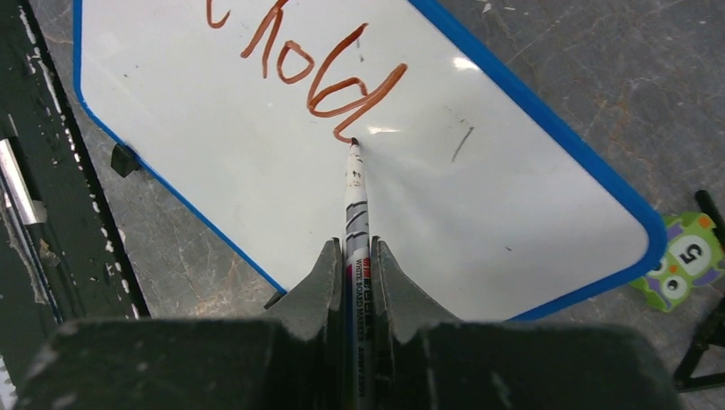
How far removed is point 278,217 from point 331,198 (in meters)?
0.048

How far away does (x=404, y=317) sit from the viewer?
0.075m

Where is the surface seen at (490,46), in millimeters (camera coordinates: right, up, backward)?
(98, 121, -293)

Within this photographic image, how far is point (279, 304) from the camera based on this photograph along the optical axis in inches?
3.36

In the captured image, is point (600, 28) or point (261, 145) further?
point (600, 28)

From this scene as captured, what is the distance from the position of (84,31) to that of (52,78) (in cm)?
9.9

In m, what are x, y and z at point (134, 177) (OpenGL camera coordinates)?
(-0.179, 0.021, -0.302)

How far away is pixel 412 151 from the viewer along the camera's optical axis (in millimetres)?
168

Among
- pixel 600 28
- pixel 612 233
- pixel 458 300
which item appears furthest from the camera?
pixel 600 28

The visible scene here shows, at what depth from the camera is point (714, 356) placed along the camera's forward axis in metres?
0.298

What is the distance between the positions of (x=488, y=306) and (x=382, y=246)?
0.297 ft

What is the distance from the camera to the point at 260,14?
17.0 cm

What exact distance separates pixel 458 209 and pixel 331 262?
0.264ft

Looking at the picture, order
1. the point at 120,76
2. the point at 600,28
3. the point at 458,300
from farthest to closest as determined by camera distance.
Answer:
the point at 600,28 → the point at 120,76 → the point at 458,300

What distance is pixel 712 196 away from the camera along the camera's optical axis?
0.298 metres

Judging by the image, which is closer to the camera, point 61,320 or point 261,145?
point 261,145

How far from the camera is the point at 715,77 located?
0.294m

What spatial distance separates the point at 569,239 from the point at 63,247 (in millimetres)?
354

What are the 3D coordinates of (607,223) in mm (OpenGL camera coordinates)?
(93, -7, -144)

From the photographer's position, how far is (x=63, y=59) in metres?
0.298

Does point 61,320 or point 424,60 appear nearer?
point 424,60

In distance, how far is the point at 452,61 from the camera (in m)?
0.141
